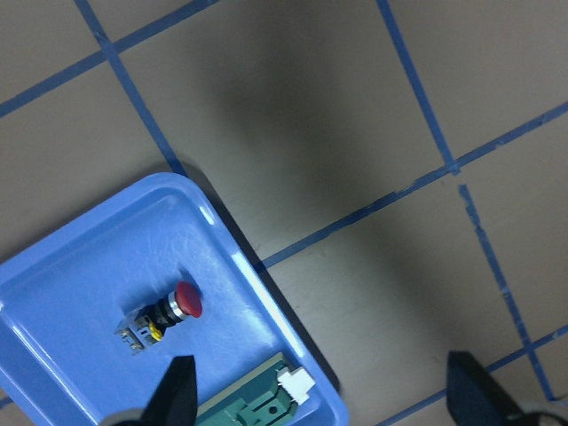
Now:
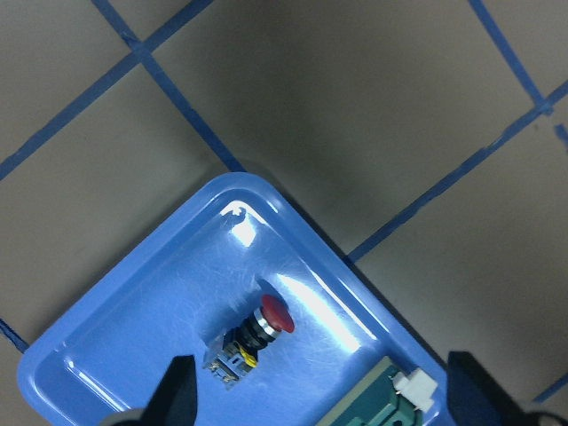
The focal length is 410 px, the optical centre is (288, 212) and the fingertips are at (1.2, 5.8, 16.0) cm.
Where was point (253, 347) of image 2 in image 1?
[162, 324]
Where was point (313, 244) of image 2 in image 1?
[232, 247]
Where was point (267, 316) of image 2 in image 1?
[178, 300]
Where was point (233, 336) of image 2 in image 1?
[146, 312]
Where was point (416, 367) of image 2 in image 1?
[300, 366]
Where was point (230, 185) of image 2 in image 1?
[167, 182]
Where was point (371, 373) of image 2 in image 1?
[264, 364]
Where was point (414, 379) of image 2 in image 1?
[295, 375]
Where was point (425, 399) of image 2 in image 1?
[302, 393]
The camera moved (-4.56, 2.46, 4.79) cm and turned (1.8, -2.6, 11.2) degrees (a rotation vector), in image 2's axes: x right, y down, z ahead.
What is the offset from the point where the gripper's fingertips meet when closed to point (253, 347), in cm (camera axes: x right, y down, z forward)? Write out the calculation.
Match in image 1: (162, 324)
Lens distortion: small
Corrected for the turn = (162, 324) rotated by (-1.8, 2.6, -11.2) degrees = (206, 357)
Parallax in x = 206 - 253 = -47 px
Pixels from centre = 206 - 288 = -82 px
Depth = (focal length * move right - pixels from centre * move ahead) / parallax = (410 * (-4.56) - (-82) * 4.79) / (-47) = (-1869.6 - (-392.78)) / (-47) = -1476.82 / (-47) = 31.4 cm
Right of the camera = (x - centre x) * depth / focal length = (253 - 288) * 31.4 / 410 = -2.7 cm
Down from the camera = (y - centre y) * depth / focal length = (347 - 212) * 31.4 / 410 = 10.3 cm
Offset = (right, down, depth) - fingertips = (-2.7, 10.3, 31.4) - (1.2, 5.8, 16.0) = (-3.9, 4.5, 15.4) cm
Would closing now pinch that exact spot? no
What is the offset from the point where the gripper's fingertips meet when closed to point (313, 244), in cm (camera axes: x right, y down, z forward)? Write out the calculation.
Match in image 1: (232, 247)
Lens distortion: small
Corrected for the turn = (232, 247) rotated by (-1.8, 2.6, -11.2) degrees = (260, 268)
Parallax in x = 260 - 313 = -53 px
Pixels from centre = 260 - 288 = -28 px
Depth = (focal length * move right - pixels from centre * move ahead) / parallax = (410 * (-4.56) - (-28) * 4.79) / (-53) = (-1869.6 - (-134.12)) / (-53) = -1735.48 / (-53) = 32.7 cm
Right of the camera = (x - centre x) * depth / focal length = (313 - 288) * 32.7 / 410 = 2.0 cm
Down from the camera = (y - centre y) * depth / focal length = (244 - 212) * 32.7 / 410 = 2.6 cm
Offset = (right, down, depth) - fingertips = (2.0, 2.6, 32.7) - (1.2, 5.8, 16.0) = (0.8, -3.2, 16.7) cm
Would closing now pinch that exact spot? no
